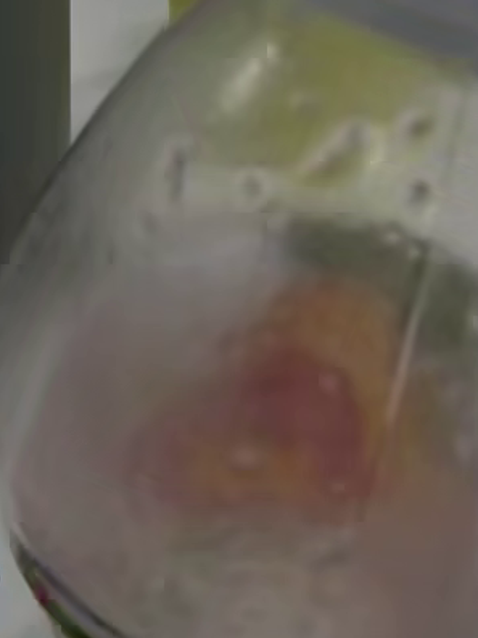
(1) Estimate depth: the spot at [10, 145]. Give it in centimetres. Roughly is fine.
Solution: 18 cm
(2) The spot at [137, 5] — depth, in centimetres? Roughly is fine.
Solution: 49 cm
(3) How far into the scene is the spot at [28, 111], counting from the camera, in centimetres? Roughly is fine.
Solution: 18 cm
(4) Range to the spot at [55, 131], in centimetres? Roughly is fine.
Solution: 20 cm
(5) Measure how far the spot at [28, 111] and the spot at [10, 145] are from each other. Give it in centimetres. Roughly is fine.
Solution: 1 cm
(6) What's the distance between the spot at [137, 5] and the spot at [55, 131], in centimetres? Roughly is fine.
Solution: 34 cm
